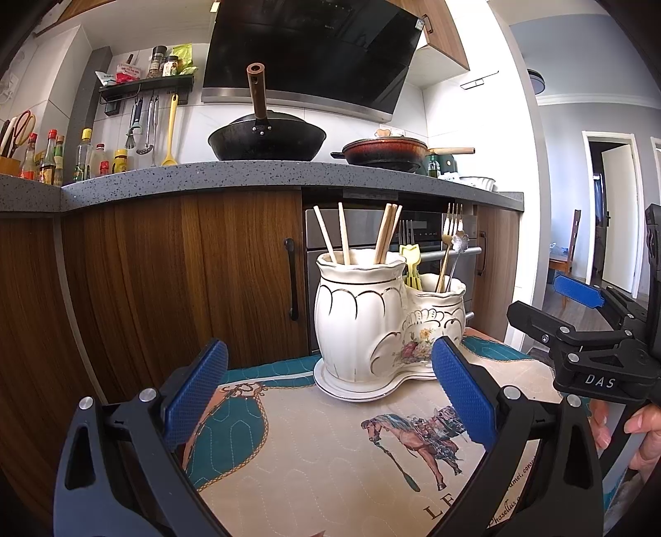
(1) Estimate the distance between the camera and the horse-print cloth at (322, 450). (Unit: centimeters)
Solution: about 18.2 centimetres
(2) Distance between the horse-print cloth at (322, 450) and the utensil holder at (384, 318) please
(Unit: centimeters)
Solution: about 13.1 centimetres
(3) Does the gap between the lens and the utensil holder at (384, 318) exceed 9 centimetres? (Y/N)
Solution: Y
